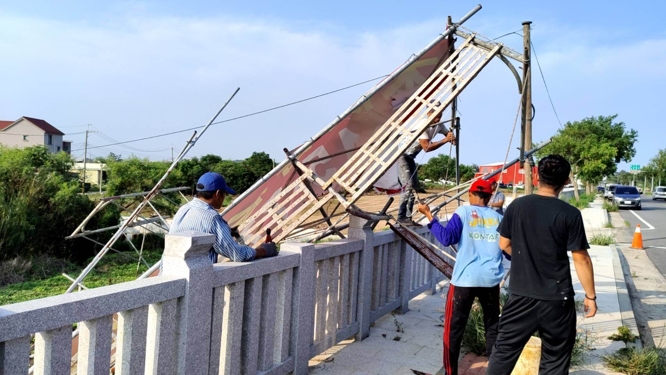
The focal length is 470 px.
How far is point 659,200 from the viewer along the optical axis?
53.8m

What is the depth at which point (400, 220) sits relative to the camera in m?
6.70

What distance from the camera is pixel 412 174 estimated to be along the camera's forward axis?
22.0 feet

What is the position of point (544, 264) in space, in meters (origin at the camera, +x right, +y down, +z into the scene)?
(1.43, 0.52, 3.15)

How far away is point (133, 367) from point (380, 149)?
11.0 feet

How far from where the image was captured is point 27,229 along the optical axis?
44.4ft

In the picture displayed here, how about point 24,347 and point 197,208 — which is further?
point 197,208

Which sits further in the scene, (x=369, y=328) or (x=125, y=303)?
(x=369, y=328)

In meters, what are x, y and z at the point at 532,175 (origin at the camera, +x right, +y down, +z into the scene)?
(2.87, -0.17, 6.69)

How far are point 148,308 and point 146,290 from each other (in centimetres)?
19

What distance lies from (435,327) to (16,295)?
31.7ft

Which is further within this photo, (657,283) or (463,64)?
(657,283)

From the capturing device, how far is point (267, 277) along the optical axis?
12.0ft

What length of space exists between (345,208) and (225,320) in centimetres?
193

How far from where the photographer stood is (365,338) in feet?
17.2

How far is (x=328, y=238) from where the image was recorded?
48.2 feet

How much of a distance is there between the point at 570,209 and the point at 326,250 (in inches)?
85.1

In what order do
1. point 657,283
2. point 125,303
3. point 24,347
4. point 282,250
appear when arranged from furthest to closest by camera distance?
point 657,283
point 282,250
point 125,303
point 24,347

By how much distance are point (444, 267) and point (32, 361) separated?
6.30 m

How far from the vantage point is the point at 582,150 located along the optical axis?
1565 inches

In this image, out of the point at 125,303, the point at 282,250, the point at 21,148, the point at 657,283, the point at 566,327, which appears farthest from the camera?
the point at 21,148

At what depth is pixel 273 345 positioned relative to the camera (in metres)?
3.86

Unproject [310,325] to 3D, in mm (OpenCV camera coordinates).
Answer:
(-203, 1243, 4211)
